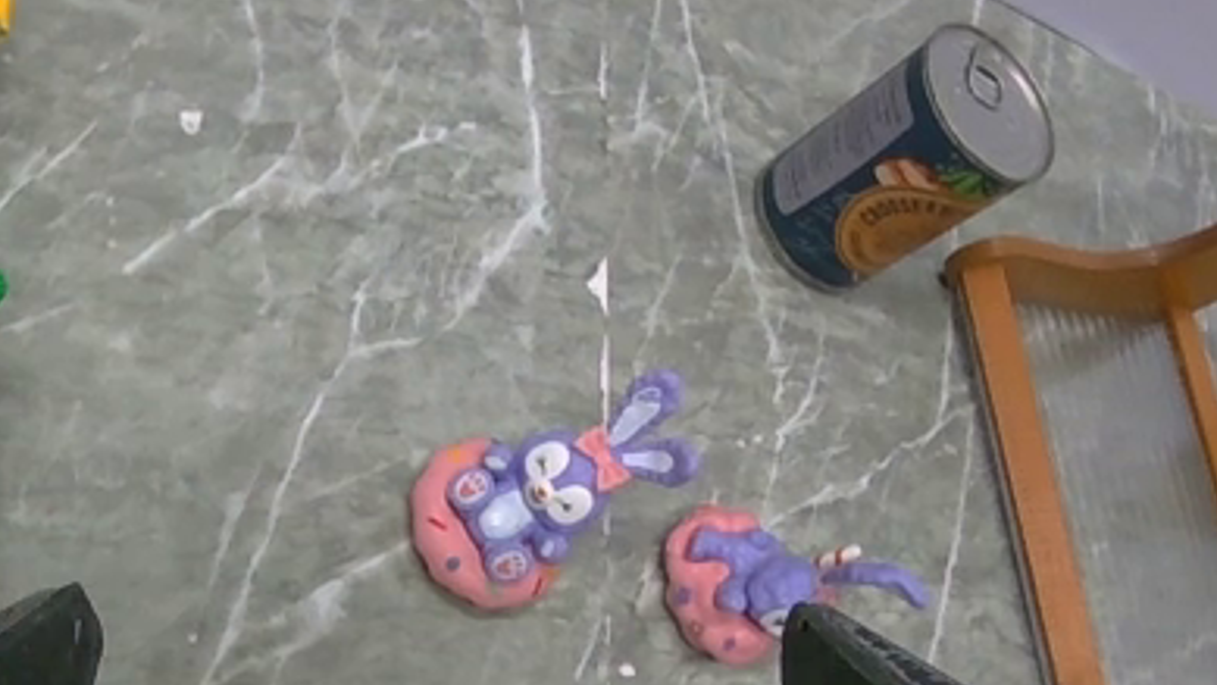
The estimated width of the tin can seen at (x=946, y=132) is 0.07 meters.
